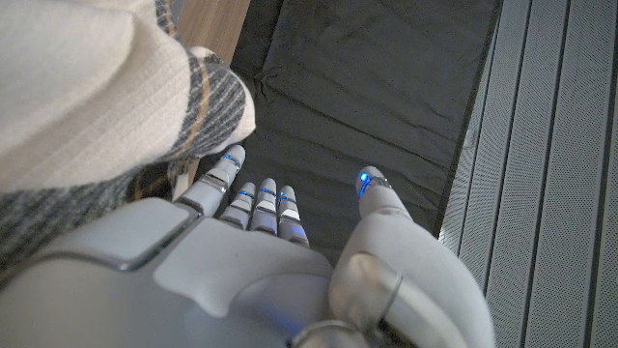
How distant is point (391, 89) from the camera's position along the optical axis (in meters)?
0.745

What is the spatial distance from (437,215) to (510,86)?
1.218 meters

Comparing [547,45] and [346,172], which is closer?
[346,172]

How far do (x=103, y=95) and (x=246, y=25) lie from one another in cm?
62.0

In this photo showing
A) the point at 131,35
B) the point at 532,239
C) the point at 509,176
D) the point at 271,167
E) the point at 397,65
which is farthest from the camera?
the point at 509,176

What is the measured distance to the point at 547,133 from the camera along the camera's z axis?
1.159m

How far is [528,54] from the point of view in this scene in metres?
1.346

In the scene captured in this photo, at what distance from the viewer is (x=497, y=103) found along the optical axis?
144.9 cm

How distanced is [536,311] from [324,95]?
1377 millimetres

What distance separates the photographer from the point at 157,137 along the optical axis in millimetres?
105

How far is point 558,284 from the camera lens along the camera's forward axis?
981 millimetres

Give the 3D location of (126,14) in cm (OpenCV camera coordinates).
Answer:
(-8.8, -7.5, 10.5)

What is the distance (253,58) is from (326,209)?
1.514 ft

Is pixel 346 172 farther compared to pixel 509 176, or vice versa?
pixel 509 176

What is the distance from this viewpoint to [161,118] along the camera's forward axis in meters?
0.104

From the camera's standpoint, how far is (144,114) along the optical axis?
10.0 cm

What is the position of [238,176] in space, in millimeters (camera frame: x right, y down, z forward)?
(-181, -7, 587)

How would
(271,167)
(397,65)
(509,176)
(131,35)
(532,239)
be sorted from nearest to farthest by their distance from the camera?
(131,35), (271,167), (397,65), (532,239), (509,176)

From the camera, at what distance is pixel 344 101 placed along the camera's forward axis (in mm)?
696

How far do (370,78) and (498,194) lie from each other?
47.64 inches

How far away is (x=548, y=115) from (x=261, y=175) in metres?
1.600

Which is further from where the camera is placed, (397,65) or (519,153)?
(519,153)

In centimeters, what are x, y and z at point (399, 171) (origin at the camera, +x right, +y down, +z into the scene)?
(33.6, -2.5, 76.1)
